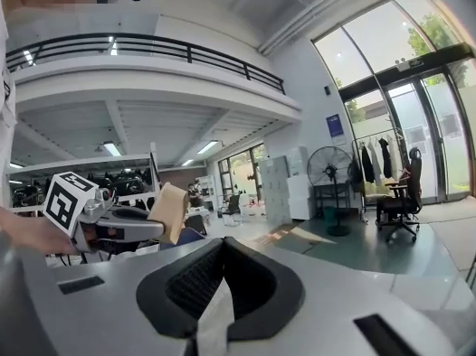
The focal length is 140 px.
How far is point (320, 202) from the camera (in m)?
2.661
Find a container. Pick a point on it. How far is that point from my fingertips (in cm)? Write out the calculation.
Where the fingertips would meet: at (214, 235), depth ≈ 10.7 cm
Container: at (168, 206), depth ≈ 22.3 cm
Forward = object depth − fingertip depth = 22.3 − 10.7 = 11.6 cm
Right of the fingertips ≈ -8.6 cm
Down from the fingertips ≈ 0.8 cm
Straight-line distance = √(forward² + right² + down²) = √(11.6² + (-8.6)² + 0.8²) = 14.5 cm
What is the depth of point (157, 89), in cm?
142.5
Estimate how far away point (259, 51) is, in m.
3.287
